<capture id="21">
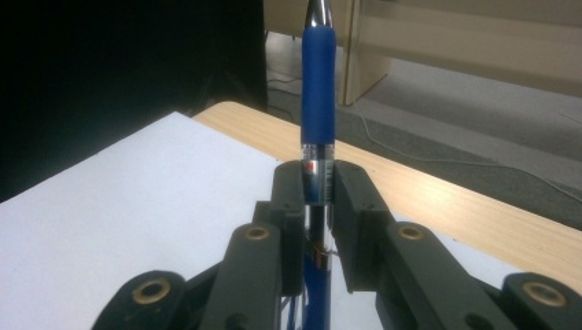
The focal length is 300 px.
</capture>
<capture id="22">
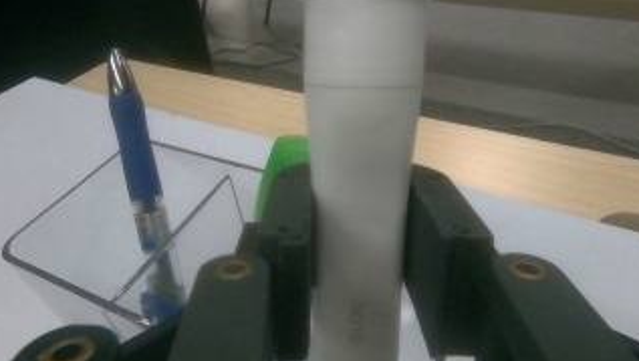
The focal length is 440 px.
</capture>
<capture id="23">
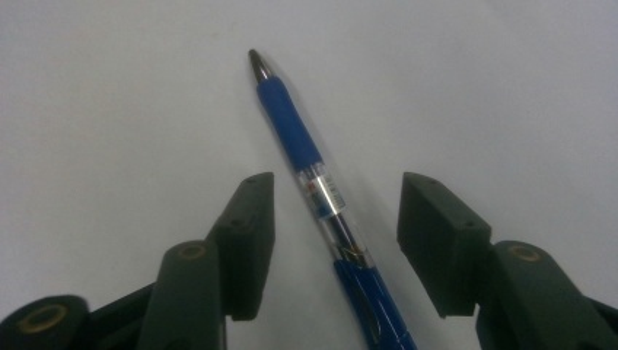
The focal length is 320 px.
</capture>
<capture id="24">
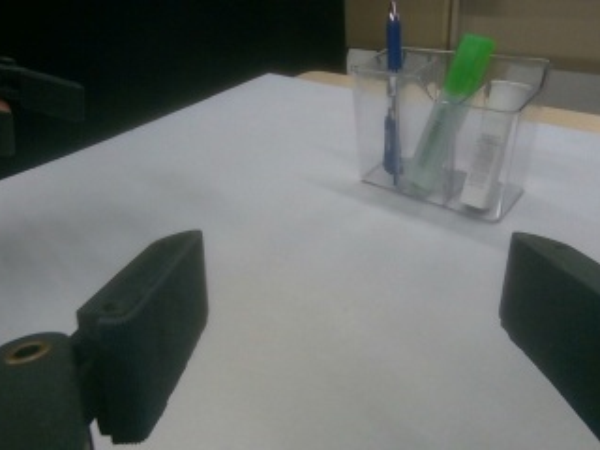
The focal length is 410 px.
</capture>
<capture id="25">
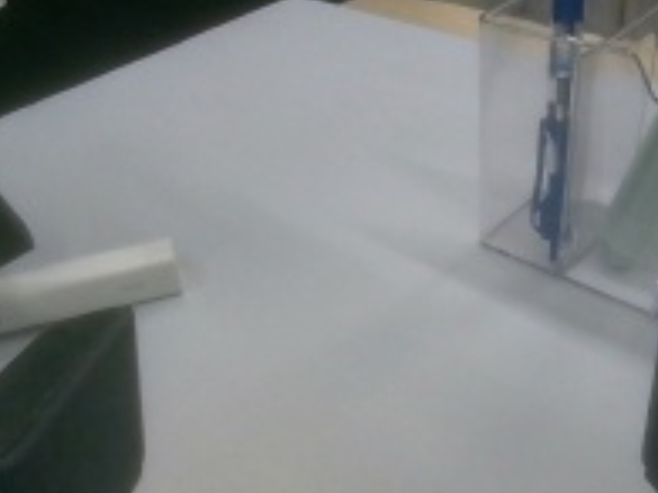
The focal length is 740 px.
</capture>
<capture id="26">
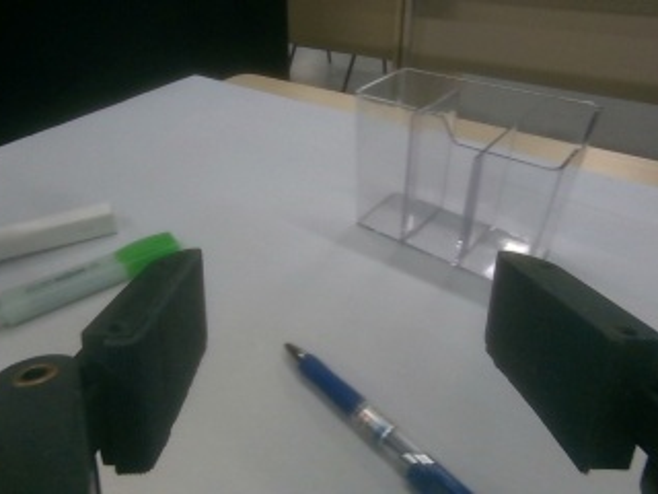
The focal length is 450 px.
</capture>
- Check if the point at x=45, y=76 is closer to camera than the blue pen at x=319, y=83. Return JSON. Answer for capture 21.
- {"answer": false}
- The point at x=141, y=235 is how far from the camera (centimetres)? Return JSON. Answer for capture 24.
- {"answer_cm": 34.5}
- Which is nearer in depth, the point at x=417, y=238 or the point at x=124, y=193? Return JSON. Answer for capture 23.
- {"answer": "point at x=417, y=238"}
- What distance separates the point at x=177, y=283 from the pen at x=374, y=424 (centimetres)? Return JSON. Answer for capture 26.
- {"answer_cm": 15.5}
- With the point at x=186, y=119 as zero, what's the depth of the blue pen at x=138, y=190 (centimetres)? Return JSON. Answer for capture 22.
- {"answer_cm": -20.7}
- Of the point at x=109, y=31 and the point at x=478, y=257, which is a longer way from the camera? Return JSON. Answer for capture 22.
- {"answer": "point at x=109, y=31"}
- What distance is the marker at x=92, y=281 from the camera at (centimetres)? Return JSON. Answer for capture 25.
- {"answer_cm": 31.1}
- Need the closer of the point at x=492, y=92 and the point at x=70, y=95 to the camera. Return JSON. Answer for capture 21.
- {"answer": "point at x=70, y=95"}
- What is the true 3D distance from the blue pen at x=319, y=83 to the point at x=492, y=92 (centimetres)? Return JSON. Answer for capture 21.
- {"answer_cm": 228.3}
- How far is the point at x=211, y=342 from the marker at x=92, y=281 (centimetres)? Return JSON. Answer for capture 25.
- {"answer_cm": 5.9}
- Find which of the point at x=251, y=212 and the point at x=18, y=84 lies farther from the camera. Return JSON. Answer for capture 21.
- {"answer": "point at x=18, y=84"}
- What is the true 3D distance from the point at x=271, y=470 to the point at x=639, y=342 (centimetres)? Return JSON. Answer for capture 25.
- {"answer_cm": 14.4}
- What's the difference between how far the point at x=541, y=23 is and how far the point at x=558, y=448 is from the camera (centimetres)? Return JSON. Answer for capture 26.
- {"answer_cm": 127.2}
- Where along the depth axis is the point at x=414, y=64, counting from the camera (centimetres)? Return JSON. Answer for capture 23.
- {"answer_cm": 13.5}
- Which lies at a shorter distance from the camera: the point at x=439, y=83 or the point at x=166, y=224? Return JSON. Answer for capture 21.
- {"answer": "point at x=166, y=224"}
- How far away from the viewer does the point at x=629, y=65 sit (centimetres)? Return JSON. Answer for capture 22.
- {"answer_cm": 174.7}
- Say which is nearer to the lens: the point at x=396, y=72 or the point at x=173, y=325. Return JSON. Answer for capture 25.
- {"answer": "point at x=173, y=325"}
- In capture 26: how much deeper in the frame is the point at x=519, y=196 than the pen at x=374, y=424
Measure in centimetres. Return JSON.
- {"answer_cm": 4.4}
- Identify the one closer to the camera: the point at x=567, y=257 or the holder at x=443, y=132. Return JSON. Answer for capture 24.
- {"answer": "point at x=567, y=257"}
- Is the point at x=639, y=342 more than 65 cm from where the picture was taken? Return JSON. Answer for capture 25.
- {"answer": false}
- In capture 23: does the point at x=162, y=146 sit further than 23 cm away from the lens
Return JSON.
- {"answer": false}
